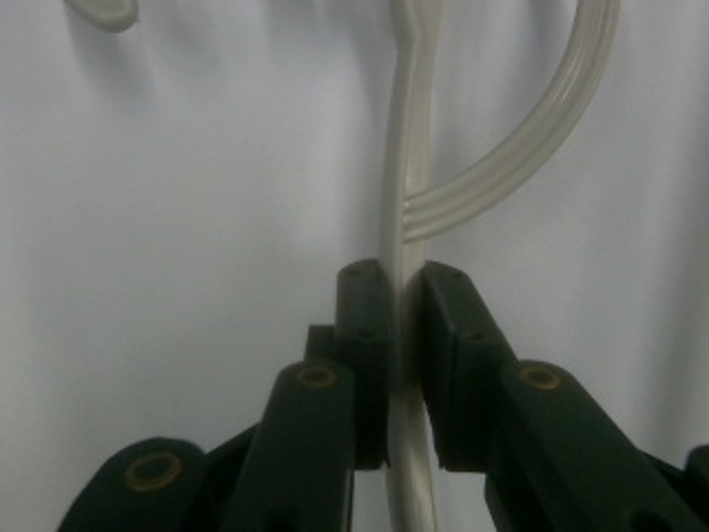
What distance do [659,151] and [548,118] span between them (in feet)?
0.171

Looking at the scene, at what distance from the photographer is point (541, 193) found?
0.125m

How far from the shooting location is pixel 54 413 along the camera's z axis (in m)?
0.120

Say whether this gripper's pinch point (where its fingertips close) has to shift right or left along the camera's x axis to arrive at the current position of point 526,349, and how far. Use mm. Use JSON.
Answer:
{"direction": "right", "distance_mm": 35}

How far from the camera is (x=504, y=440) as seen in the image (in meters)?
0.065

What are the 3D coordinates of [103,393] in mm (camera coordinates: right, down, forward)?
(-63, 32, 121)

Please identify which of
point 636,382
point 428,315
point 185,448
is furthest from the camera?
point 636,382

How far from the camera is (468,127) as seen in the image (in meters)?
0.125

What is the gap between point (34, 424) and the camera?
4.72 inches

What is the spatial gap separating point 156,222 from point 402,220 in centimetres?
6.8

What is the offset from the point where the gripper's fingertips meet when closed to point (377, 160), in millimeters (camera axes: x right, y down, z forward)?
(-3, -34, 13)

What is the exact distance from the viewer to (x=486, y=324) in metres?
0.075

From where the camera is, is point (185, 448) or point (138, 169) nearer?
point (185, 448)

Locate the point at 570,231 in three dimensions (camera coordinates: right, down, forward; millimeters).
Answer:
(56, -9, 124)

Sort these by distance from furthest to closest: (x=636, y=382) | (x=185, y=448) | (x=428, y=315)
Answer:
1. (x=636, y=382)
2. (x=428, y=315)
3. (x=185, y=448)

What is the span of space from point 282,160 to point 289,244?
2.2cm

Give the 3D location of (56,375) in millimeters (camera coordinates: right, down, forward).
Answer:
(-75, 28, 121)

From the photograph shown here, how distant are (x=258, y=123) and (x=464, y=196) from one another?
0.062 metres

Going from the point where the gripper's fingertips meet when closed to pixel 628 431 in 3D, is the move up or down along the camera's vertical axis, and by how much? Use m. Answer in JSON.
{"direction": "down", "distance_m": 0.035}

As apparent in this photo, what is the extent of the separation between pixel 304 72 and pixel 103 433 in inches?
4.16

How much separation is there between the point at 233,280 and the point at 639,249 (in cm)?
10.5

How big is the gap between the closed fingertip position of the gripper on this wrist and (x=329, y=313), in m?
0.019

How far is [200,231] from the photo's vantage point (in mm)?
124

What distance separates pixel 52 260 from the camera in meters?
0.123

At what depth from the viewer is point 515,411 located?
2.42 inches

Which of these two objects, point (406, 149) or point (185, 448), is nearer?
point (185, 448)
